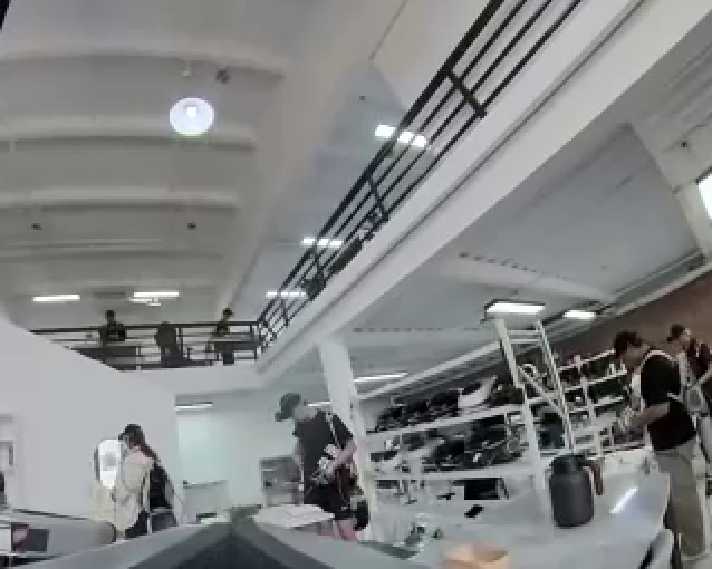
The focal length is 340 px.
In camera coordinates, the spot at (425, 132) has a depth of ten feet.
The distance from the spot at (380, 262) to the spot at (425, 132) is four feet.
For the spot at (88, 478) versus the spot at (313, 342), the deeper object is the spot at (313, 342).
